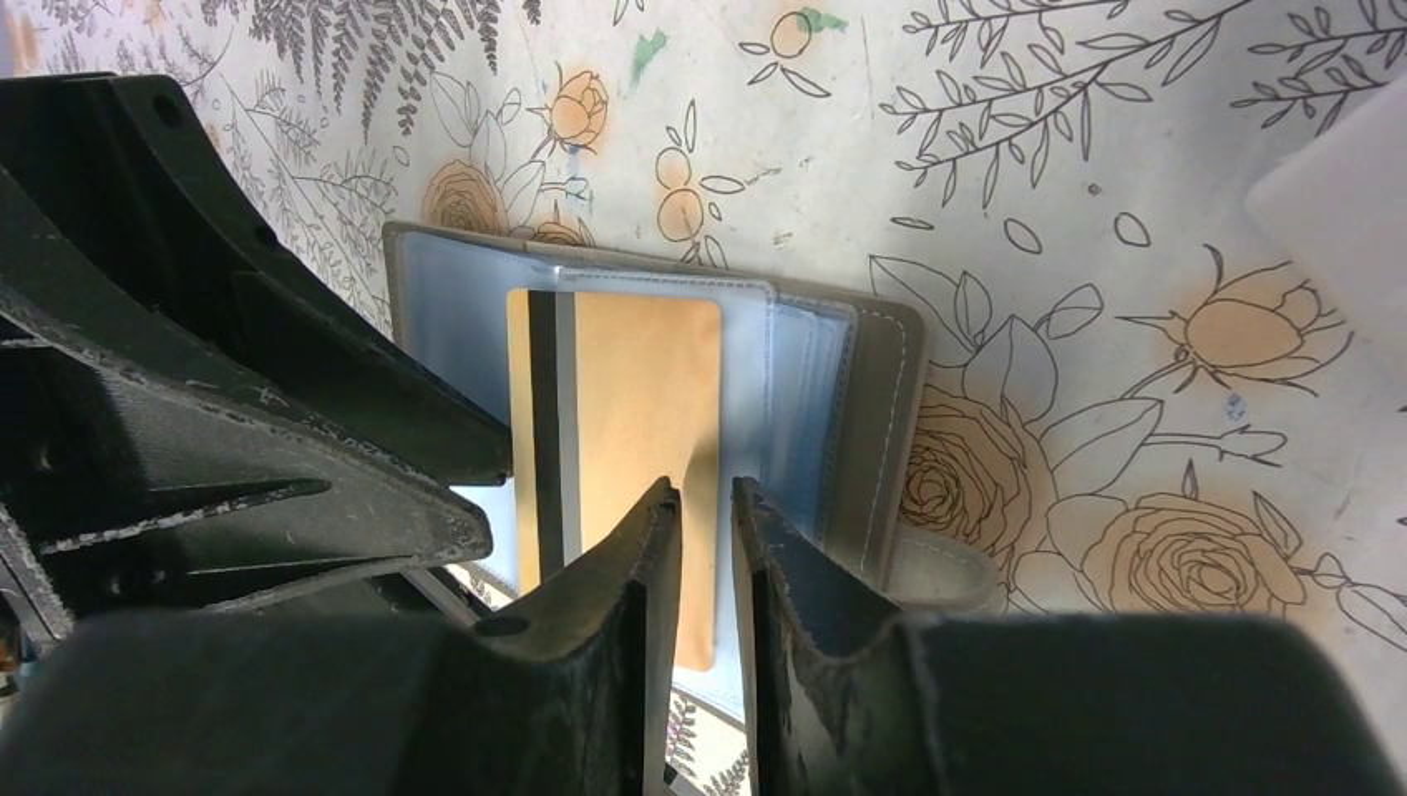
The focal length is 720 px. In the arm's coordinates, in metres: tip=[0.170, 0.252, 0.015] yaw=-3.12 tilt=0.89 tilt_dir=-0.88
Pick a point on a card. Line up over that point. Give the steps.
Card: pixel (639, 380)
Going straight down, the gripper lands at: (716, 489)
Gap right in the image ≈ -0.018 m
Gap up in the image ≈ 0.021 m
Image right, in the arm's axes = (cos(yaw), sin(yaw)) = (cos(-3.12), sin(-3.12)) = (-1.000, -0.022)
Image up, in the arm's axes = (-sin(yaw), cos(yaw)) = (0.022, -1.000)
Move = gap right × image right + gap up × image up = -0.018 × (-1.000, -0.022) + 0.021 × (0.022, -1.000) = (0.018, -0.021) m
New position = tip + move = (0.170, 0.252) + (0.018, -0.021) = (0.188, 0.231) m
Length of the move = √(0.018² + (-0.021)²) = 0.028 m
Already lined up (within 0.02 m)? 0.028 ≥ 0.02, so no
